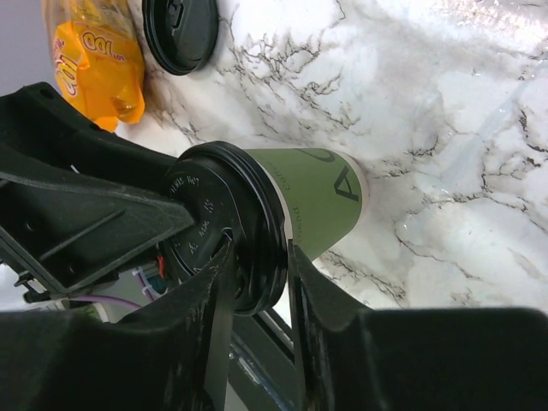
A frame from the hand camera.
what sideways move puts the gripper in line with the bag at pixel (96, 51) in cm? Count right as positive. -16.7
State whether the black lid at pixel (181, 27) appears left or right of the gripper. left
How much approach distance remains between the fingertips and the bag in cm? 24.4
